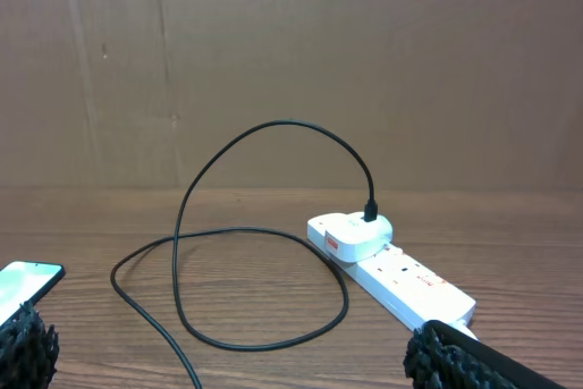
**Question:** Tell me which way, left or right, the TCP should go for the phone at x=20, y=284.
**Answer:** That's left.

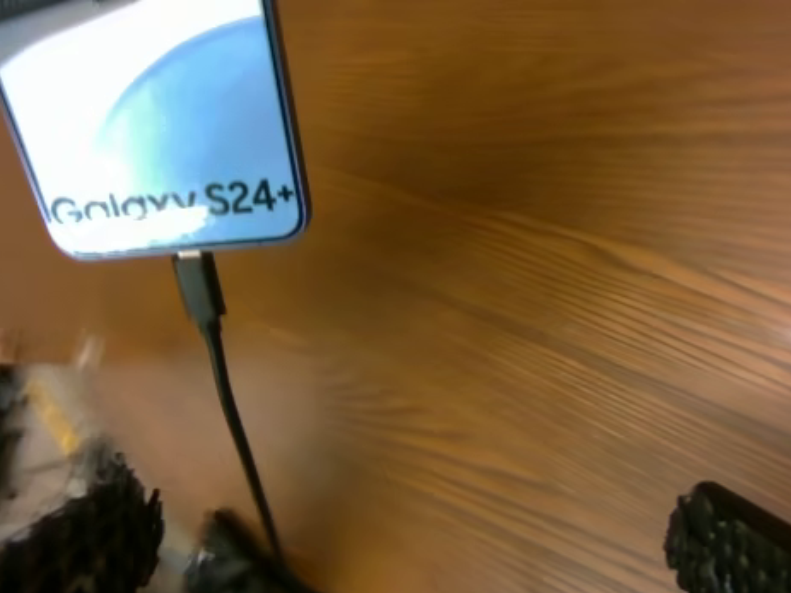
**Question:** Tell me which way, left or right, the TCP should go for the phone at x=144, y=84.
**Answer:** That's left.

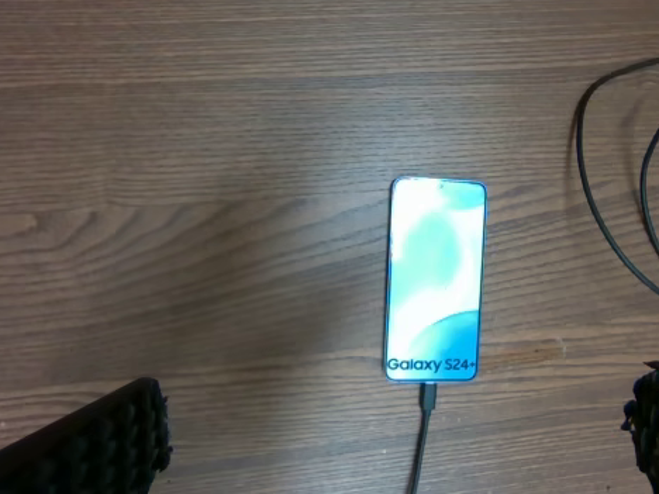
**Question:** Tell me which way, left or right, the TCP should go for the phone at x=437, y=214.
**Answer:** That's right.

